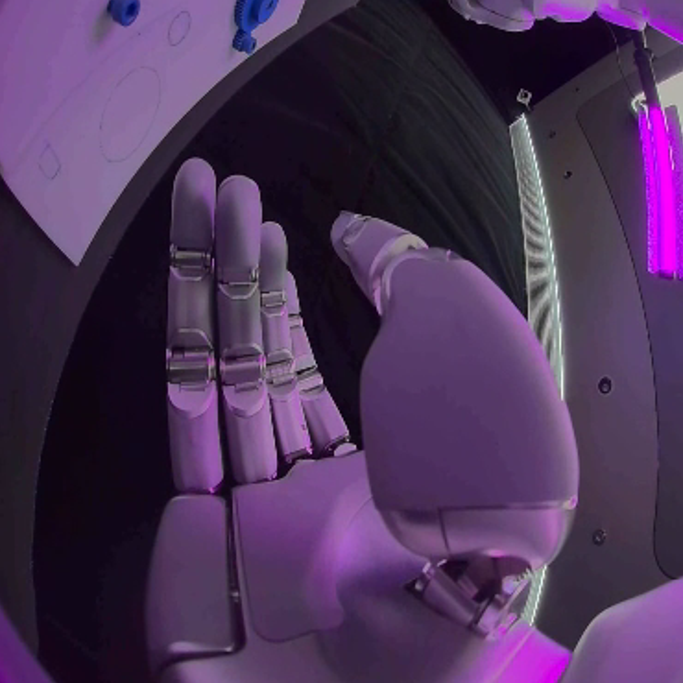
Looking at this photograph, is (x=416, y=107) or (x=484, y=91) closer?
(x=416, y=107)

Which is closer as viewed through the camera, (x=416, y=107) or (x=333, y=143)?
(x=333, y=143)

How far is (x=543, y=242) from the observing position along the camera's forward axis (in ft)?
4.624

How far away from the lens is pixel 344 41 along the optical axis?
0.845 meters

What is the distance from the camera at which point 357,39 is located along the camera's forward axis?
898 mm

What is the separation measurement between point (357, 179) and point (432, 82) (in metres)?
1.154

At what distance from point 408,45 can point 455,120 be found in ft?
1.795

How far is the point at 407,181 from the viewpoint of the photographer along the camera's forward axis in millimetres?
983

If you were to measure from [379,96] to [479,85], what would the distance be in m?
1.939

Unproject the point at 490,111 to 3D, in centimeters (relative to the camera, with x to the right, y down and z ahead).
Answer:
(150.7, -185.7, 179.9)

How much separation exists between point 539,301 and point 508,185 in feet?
3.183

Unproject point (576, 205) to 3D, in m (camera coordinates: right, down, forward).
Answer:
(1.695, -0.743, 1.173)

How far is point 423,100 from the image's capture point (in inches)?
44.99

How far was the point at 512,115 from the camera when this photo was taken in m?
1.992

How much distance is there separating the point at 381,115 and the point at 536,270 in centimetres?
137.0

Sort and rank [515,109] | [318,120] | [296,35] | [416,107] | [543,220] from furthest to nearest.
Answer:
[515,109]
[543,220]
[416,107]
[318,120]
[296,35]

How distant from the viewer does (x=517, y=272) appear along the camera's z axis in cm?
149.8

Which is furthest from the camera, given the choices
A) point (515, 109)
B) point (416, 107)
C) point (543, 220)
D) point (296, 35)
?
point (515, 109)

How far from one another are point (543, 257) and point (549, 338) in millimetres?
541

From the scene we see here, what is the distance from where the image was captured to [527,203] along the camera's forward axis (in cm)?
161.0

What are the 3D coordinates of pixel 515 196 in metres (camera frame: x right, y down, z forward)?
(1.569, -1.020, 1.733)

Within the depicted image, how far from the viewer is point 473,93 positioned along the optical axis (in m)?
1.630

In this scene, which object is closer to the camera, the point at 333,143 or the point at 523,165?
the point at 333,143
